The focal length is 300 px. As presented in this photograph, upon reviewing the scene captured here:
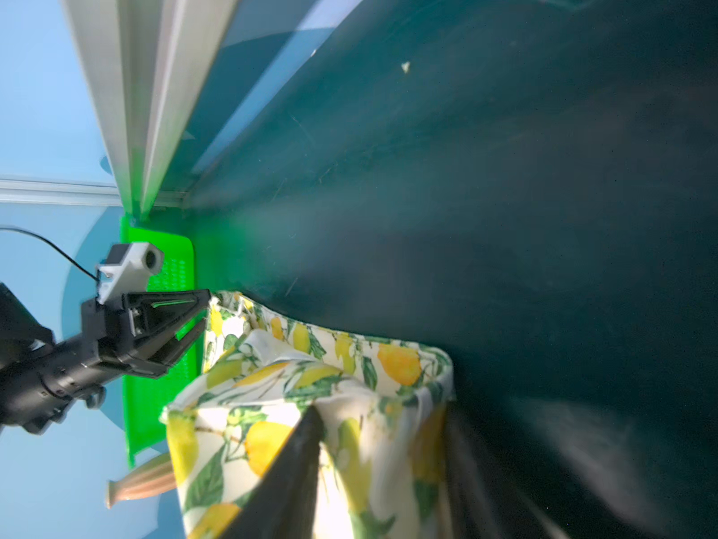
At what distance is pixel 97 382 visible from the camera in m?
0.305

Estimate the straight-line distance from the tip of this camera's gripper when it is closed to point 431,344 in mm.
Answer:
31

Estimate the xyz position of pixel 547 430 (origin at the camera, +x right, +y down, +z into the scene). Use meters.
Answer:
(0.048, 0.038, 0.076)

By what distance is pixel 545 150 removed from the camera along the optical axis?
7.2 centimetres

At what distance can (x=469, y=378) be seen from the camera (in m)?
0.094

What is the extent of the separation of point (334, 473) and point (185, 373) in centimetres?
53.8

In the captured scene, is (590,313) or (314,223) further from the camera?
(314,223)

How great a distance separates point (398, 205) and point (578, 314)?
2.64 inches

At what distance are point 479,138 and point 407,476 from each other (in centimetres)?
8.6

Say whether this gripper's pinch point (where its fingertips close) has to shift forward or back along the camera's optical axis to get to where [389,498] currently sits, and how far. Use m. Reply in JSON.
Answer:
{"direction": "back", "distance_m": 0.025}

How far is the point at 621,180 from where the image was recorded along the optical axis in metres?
0.061

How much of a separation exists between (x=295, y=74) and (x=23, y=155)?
1.631 feet

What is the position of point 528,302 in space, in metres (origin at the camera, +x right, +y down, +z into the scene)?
(0.045, 0.008, 0.078)

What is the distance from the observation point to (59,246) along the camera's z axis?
1.928 feet

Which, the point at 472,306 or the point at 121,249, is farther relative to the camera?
the point at 121,249

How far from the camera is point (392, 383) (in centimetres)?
11.0

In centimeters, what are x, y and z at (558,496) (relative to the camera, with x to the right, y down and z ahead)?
(5.0, 5.3, 7.5)

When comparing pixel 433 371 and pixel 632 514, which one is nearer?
pixel 632 514

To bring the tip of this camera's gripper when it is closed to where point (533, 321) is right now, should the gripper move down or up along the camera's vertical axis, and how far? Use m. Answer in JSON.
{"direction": "up", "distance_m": 0.036}

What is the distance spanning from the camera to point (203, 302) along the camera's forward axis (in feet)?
1.082

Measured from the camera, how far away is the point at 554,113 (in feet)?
0.229

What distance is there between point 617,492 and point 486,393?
0.033m

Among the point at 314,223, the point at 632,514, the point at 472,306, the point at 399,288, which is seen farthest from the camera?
the point at 314,223

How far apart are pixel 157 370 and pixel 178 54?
0.313m

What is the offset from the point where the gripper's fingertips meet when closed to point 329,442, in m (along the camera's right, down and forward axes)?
(-0.017, -0.005, -0.013)

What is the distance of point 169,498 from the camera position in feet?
2.376

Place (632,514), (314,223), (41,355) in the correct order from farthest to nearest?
(41,355) > (314,223) > (632,514)
